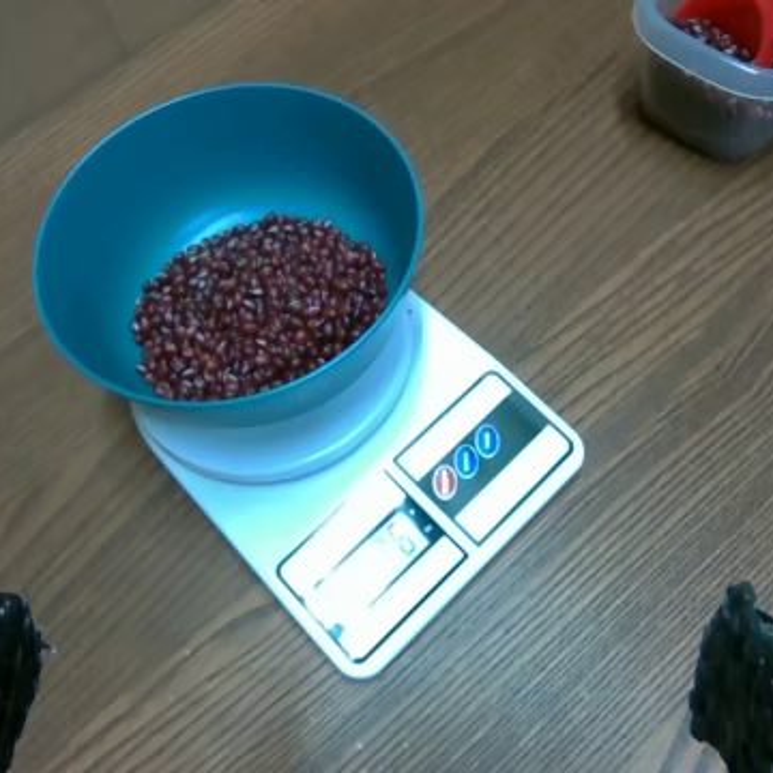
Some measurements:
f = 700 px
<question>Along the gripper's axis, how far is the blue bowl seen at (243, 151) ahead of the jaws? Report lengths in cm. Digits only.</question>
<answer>29.9</answer>
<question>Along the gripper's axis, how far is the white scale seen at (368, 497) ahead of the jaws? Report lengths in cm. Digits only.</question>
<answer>19.5</answer>
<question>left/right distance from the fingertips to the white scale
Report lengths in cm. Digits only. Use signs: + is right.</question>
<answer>-0.4</answer>
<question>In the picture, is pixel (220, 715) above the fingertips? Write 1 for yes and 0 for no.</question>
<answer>0</answer>
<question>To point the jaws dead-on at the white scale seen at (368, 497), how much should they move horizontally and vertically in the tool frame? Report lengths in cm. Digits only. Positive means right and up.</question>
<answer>[-0.4, -11.4]</answer>
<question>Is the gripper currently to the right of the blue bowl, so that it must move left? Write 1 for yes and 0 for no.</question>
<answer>1</answer>
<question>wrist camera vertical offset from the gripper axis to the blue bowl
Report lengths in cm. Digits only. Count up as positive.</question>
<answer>2.4</answer>
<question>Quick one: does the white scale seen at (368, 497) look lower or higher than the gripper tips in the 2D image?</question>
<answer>higher</answer>
